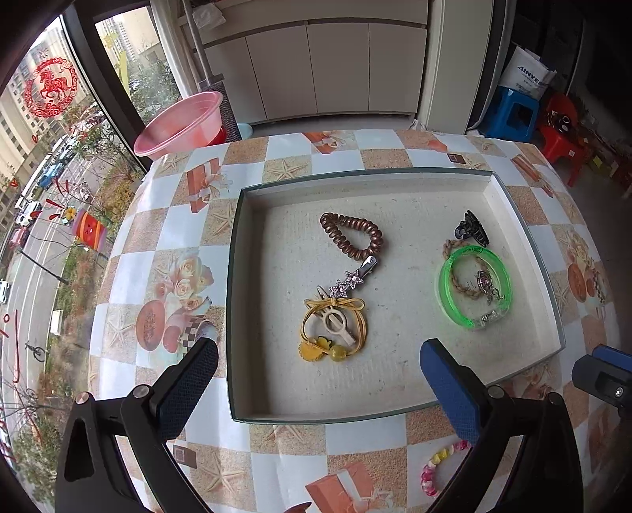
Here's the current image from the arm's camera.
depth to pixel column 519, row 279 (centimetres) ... 19
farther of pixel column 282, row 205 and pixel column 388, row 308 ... pixel column 282, row 205
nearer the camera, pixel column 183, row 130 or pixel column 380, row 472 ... pixel column 380, row 472
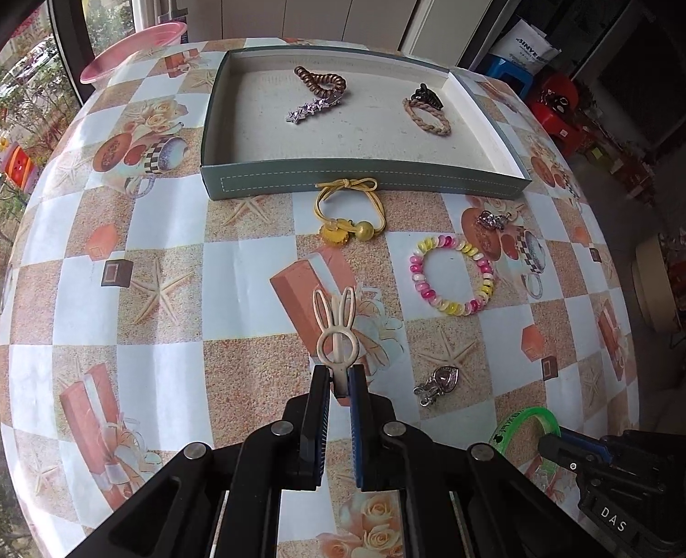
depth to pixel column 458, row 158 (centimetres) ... 25
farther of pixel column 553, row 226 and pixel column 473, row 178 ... pixel column 553, row 226
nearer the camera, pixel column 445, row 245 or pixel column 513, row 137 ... pixel column 445, row 245
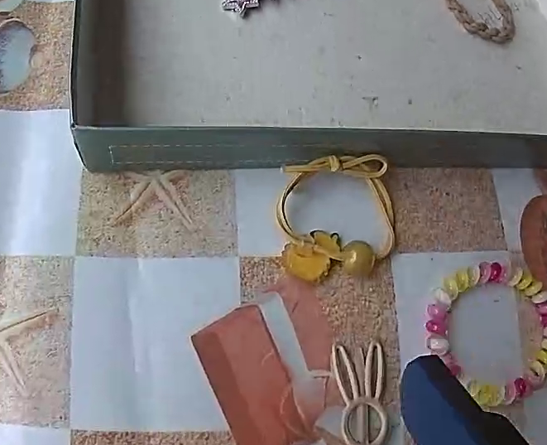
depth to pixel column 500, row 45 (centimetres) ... 26
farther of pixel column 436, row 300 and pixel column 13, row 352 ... pixel column 436, row 300
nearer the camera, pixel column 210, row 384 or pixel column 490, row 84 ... pixel column 210, row 384
